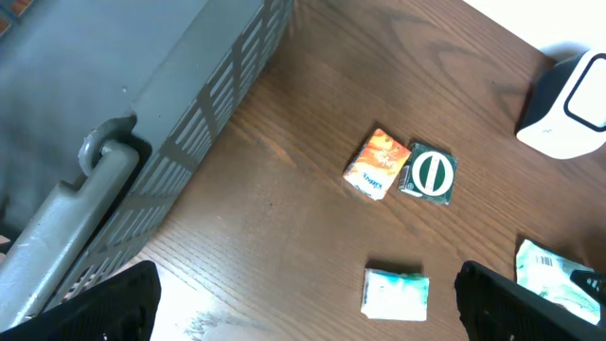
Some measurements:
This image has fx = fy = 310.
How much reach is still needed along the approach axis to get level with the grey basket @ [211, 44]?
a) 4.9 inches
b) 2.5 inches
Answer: a) 4.9 inches
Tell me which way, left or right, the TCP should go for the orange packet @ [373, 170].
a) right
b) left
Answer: a) right
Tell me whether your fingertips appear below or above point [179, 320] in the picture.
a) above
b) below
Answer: a) above
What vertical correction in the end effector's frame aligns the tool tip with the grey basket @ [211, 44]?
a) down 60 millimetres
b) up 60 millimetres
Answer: b) up 60 millimetres
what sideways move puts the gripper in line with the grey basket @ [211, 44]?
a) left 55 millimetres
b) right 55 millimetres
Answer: a) left 55 millimetres
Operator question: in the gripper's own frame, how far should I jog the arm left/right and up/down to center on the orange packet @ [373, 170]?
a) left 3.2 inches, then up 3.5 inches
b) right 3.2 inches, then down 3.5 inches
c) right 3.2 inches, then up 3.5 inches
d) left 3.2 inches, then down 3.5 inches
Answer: b) right 3.2 inches, then down 3.5 inches
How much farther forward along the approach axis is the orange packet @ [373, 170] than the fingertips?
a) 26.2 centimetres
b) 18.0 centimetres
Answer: a) 26.2 centimetres
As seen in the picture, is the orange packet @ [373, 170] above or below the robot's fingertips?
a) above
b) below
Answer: a) above
